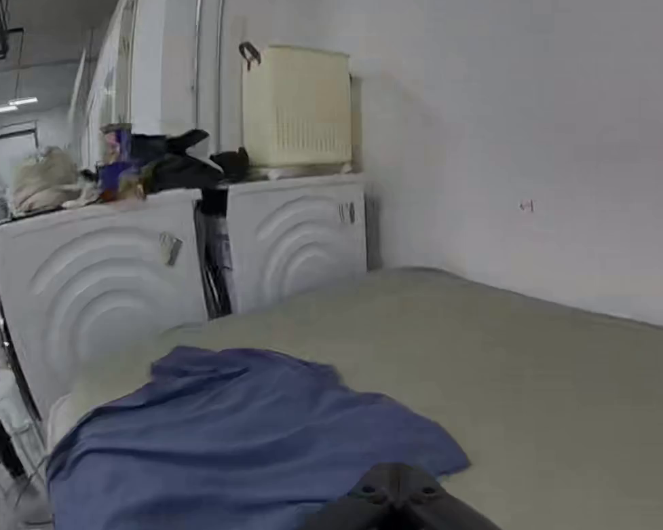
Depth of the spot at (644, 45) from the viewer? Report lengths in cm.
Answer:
67.7 cm.
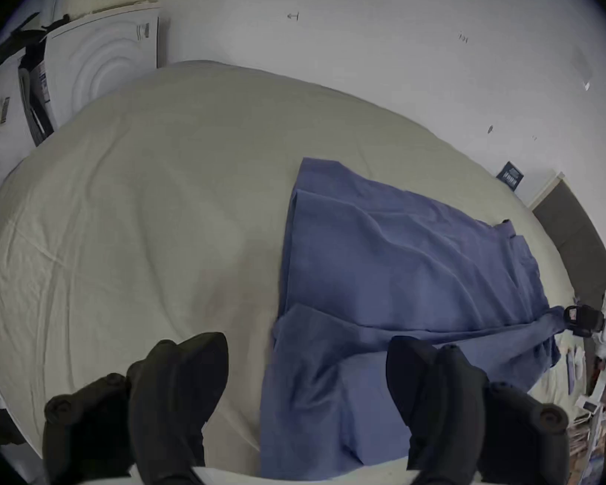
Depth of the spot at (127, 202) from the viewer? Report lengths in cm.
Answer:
19.0 cm.
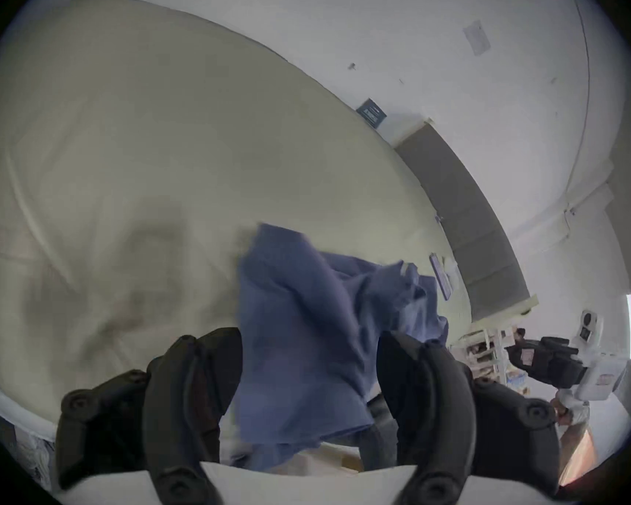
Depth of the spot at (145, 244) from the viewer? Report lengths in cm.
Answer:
12.2 cm.
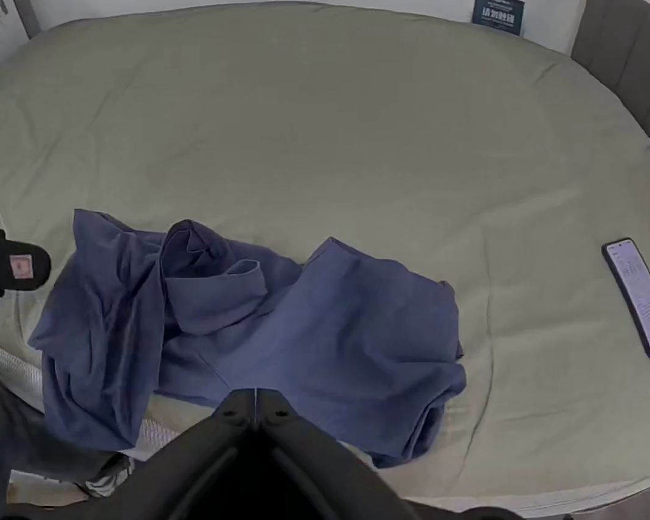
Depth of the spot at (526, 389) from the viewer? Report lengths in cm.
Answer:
28.6 cm.
